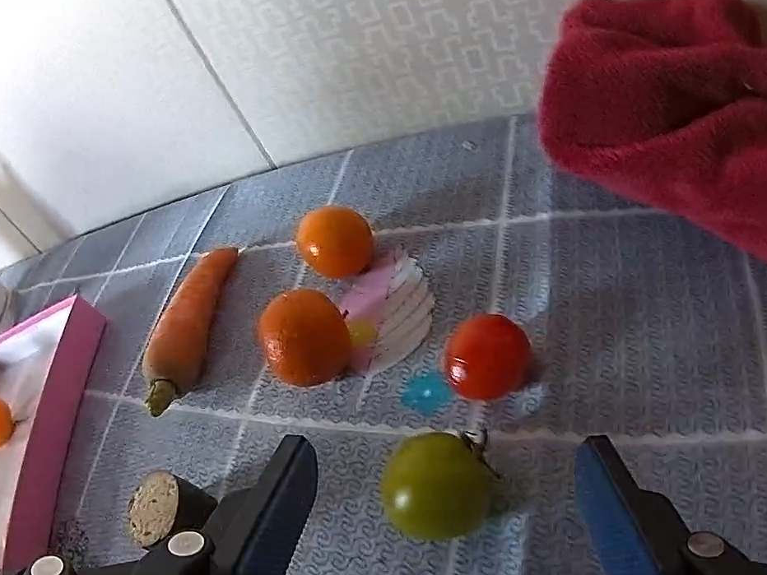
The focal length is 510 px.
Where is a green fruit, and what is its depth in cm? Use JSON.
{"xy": [434, 478], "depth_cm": 13.7}
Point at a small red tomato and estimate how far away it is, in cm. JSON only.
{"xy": [489, 351], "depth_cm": 16.6}
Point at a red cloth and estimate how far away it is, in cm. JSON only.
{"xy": [667, 99], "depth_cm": 16.1}
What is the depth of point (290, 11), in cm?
24.7
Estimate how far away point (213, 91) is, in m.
0.296
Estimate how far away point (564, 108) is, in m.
0.176
